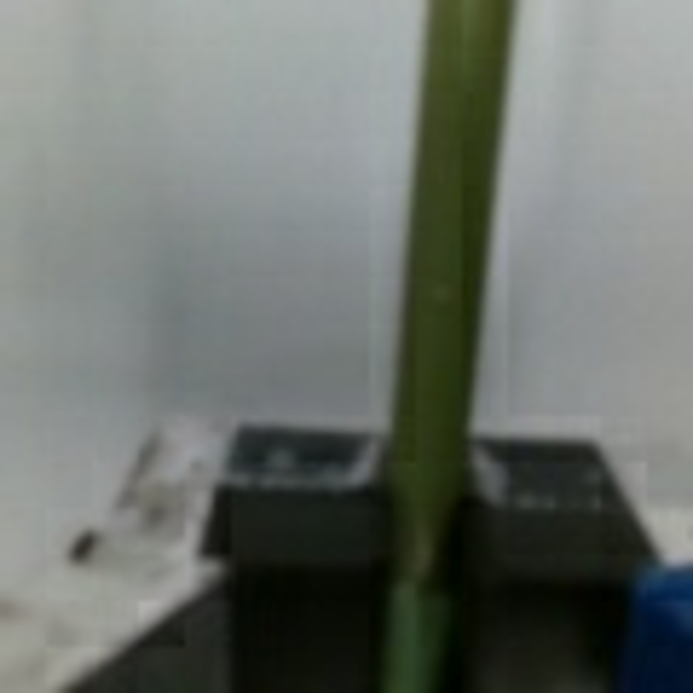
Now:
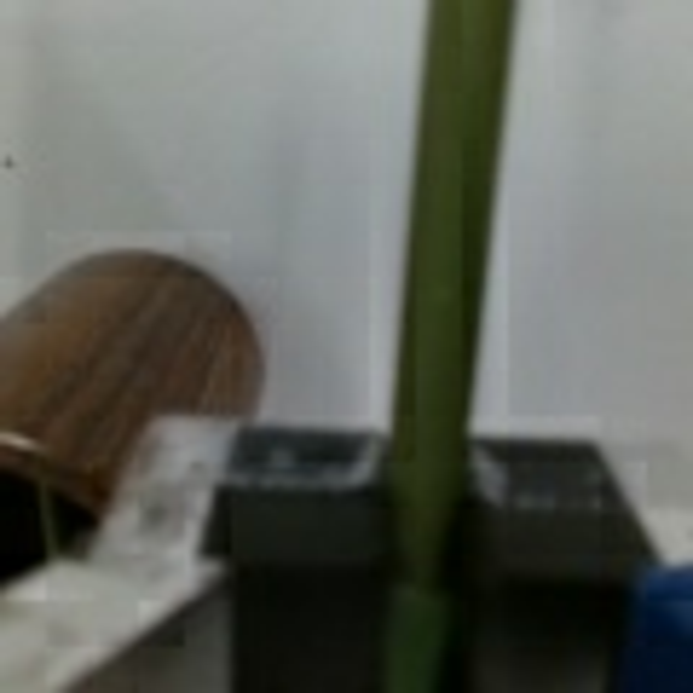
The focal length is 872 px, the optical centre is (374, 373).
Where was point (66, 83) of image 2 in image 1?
out of view
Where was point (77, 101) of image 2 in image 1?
out of view
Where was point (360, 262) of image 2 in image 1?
out of view
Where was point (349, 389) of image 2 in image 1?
out of view
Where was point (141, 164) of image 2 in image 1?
out of view
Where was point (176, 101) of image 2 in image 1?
out of view
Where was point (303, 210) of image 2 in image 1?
out of view
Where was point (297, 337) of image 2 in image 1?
out of view
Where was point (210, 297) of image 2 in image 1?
out of view
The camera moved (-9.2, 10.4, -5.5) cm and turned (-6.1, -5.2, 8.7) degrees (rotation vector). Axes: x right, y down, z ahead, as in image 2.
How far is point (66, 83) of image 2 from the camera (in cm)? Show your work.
Match in image 1: out of view, so can't triangulate
Estimated depth ≈ 28.8 cm
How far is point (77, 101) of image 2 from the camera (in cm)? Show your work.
Match in image 1: out of view, so can't triangulate
Estimated depth ≈ 29.0 cm
